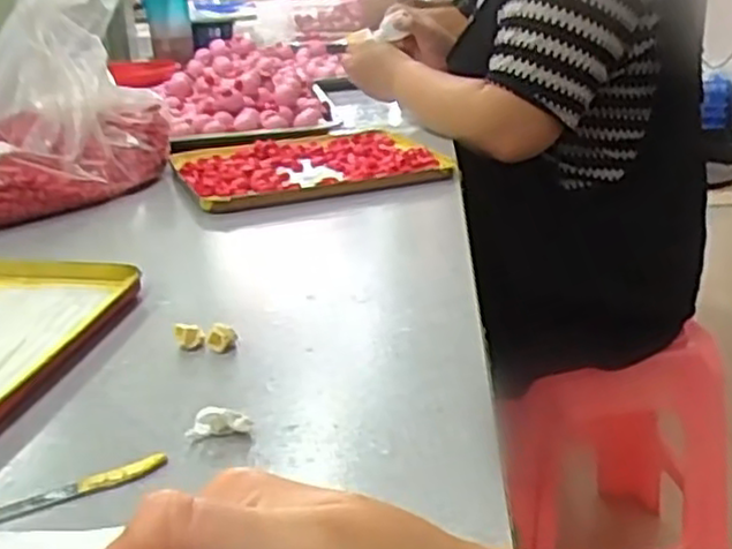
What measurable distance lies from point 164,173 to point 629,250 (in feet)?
1.838

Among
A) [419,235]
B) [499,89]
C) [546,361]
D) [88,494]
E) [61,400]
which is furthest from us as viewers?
[546,361]

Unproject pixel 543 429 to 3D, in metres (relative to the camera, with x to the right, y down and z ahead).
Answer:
(0.229, 0.200, 1.066)

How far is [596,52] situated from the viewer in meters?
0.850

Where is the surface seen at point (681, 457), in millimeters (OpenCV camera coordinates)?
(432, 250, 1131)

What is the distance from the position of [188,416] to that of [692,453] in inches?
36.46

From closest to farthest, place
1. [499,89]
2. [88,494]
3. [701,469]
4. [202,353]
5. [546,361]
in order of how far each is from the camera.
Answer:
[88,494], [202,353], [499,89], [546,361], [701,469]

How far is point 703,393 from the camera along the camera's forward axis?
1094mm

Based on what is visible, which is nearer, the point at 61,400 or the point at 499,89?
the point at 61,400

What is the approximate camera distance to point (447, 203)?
28.78 inches

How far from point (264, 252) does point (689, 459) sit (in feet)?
2.568

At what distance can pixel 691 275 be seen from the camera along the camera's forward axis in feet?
3.359

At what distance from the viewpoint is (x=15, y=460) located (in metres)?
0.364

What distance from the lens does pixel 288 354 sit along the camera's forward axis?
0.453 meters

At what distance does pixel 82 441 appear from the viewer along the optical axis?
375mm

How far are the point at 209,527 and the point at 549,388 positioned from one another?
0.932 meters

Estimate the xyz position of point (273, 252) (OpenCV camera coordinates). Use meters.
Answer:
(-0.069, -0.017, 0.616)

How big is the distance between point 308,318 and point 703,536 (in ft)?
2.903

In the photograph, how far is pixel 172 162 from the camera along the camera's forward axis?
0.822 metres

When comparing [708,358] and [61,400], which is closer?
[61,400]

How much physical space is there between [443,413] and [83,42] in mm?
555

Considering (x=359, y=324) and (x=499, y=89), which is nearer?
(x=359, y=324)

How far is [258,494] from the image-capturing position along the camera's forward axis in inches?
6.96
